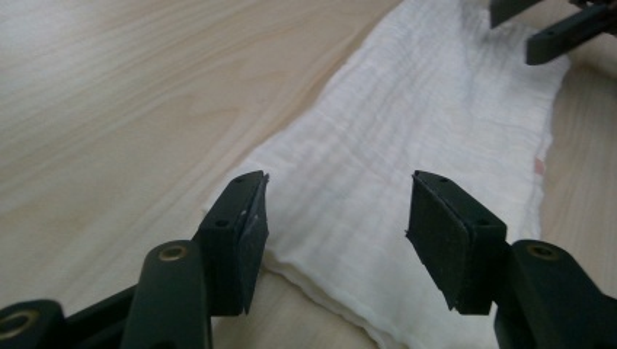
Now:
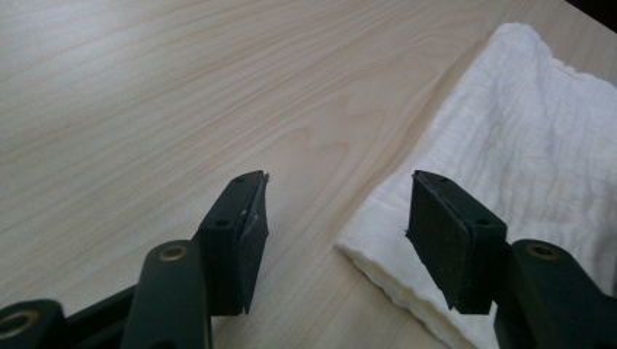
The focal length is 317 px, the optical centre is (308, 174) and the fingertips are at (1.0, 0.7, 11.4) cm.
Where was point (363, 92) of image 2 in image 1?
[262, 54]
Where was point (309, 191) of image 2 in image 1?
[184, 160]
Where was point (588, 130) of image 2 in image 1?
[514, 78]
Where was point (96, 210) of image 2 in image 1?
out of view
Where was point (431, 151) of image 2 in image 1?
[320, 107]
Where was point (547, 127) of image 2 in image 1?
[467, 77]
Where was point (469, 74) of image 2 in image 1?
[380, 27]
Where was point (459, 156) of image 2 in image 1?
[352, 109]
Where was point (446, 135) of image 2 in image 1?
[340, 89]
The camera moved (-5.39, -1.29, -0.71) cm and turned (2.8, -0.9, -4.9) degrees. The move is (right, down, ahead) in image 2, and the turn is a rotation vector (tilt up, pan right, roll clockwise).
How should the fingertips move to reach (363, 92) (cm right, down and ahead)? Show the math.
Match in image 1: (262, 54)
Lens distortion: small
With the camera's turn undone = (262, 54) rotated by (-2.8, 0.9, 4.9) degrees = (277, 68)
Disparity in x = 277 − 363 = -86 px
Pixels from centre = 277 − 308 = -31 px
Depth = (focal length × move right − pixels from centre × move ahead) / disparity = (317 × (-5.39) − (-31) × (-0.71)) / (-86) = (-1708.63 − 22.01) / (-86) = -1730.64 / (-86) = 20.1 cm
Right of the camera = (x − centre x) × depth / focal length = (363 − 308) × 20.1 / 317 = 3.5 cm
Down from the camera = (y − centre y) × depth / focal length = (92 − 174) × 20.1 / 317 = -5.2 cm
From the fingertips = (right, down, depth) − fingertips = (3.5, -5.2, 20.1) − (1.0, 0.7, 11.4) = (2.5, -5.9, 8.7) cm
Would closing now pinch that exact spot? no
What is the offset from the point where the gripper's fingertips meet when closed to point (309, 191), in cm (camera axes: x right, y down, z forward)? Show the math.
Match in image 1: (184, 160)
Lens distortion: small
With the camera's turn undone = (184, 160) rotated by (-2.8, 0.9, 4.9) degrees = (191, 165)
Disparity in x = 191 − 309 = -118 px
Pixels from centre = 191 − 308 = -117 px
Depth = (focal length × move right − pixels from centre × move ahead) / disparity = (317 × (-5.39) − (-117) × (-0.71)) / (-118) = (-1708.63 − 83.07) / (-118) = -1791.7 / (-118) = 15.2 cm
Right of the camera = (x − centre x) × depth / focal length = (309 − 308) × 15.2 / 317 = 0.0 cm
Down from the camera = (y − centre y) × depth / focal length = (191 − 174) × 15.2 / 317 = 0.8 cm
From the fingertips = (right, down, depth) − fingertips = (0.0, 0.8, 15.2) − (1.0, 0.7, 11.4) = (-1.0, 0.1, 3.8) cm
Would closing now pinch that exact spot? no
